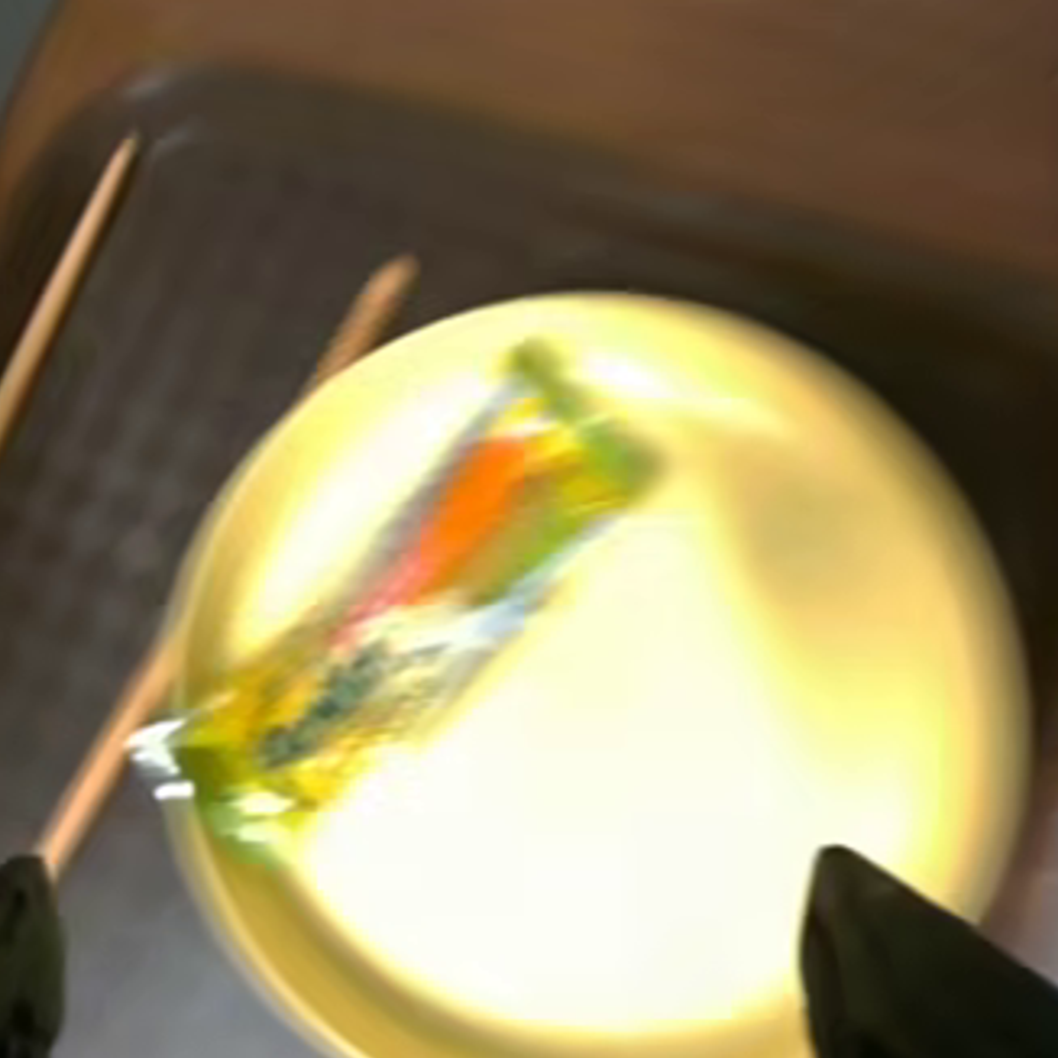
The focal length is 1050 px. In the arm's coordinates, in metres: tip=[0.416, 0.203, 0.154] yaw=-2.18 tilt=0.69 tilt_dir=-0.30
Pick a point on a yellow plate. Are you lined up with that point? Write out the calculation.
Yellow plate: pixel (519, 936)
Where the gripper would land if it went straight down: (573, 858)
Offset right in the image: about -0.012 m
Offset up in the image: about -0.018 m
Image right, in the arm's axes = (cos(yaw), sin(yaw)) = (cos(-2.18), sin(-2.18)) = (-0.572, -0.820)
Image up, in the arm's axes = (-sin(yaw), cos(yaw)) = (0.820, -0.572)
Move = offset right * image right + offset up * image up = -0.012 * (-0.572, -0.820) + (-0.018) * (0.820, -0.572) = (-0.008, 0.020) m
Goal = tip + move = (0.416, 0.203) + (-0.008, 0.020) = (0.408, 0.223) m
Length of the move = sqrt((-0.008)^2 + 0.020^2) = 0.022 m
Lined up (within 0.02 m)? 0.022 >= 0.02, so no
